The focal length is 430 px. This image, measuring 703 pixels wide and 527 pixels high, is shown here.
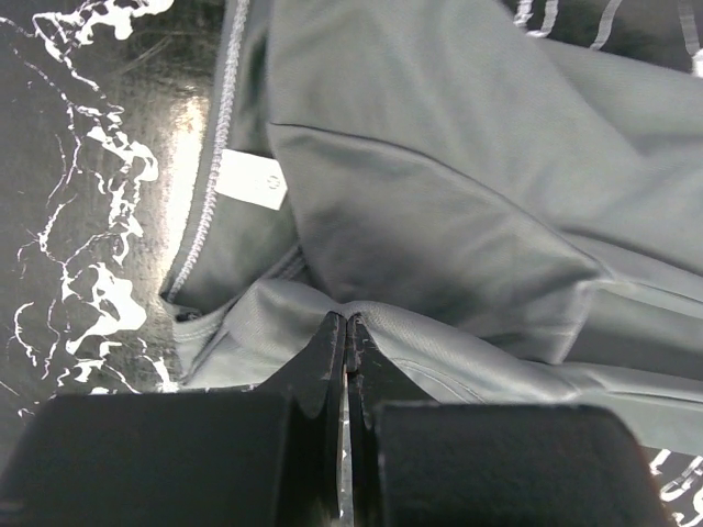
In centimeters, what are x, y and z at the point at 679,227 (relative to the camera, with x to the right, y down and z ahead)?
(17.8, -2.2, 23.1)

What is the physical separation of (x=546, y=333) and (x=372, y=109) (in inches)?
6.52

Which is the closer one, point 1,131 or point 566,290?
point 1,131

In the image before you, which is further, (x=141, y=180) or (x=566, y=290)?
(x=566, y=290)

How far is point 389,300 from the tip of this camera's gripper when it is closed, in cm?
9.3

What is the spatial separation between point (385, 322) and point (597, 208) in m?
0.127

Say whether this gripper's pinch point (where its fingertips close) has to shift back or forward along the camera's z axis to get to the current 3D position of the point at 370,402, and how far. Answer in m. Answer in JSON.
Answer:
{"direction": "back", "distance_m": 0.076}

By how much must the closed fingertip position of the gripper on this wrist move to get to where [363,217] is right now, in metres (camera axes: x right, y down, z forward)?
(0.007, -0.044, 0.066)

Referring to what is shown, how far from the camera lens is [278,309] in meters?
0.195

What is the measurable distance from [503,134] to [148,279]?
0.612ft

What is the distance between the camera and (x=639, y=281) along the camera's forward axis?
0.771 feet

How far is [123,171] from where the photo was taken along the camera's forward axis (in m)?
0.189

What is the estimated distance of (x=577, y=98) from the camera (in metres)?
0.195

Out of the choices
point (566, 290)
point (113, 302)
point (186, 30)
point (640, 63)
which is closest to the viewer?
point (186, 30)

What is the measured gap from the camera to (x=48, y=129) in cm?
17.7

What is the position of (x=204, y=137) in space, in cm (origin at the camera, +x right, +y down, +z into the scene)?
(-6.5, -5.7, 18.6)

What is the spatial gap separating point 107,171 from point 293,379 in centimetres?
15.5

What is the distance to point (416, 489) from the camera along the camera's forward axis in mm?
30

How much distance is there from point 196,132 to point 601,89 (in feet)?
0.605

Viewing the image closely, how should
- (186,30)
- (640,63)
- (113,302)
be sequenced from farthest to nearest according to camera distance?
(113,302), (640,63), (186,30)

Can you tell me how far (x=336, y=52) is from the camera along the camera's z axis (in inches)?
7.06

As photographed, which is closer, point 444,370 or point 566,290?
point 444,370

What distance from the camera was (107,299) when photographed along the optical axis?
0.707 ft

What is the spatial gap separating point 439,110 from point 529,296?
119mm

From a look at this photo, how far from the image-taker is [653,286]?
0.782 ft

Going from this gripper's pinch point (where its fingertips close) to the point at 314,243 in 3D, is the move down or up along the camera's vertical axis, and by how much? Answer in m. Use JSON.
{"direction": "up", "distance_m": 0.032}

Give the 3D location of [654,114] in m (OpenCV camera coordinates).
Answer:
(0.143, -0.073, 0.201)
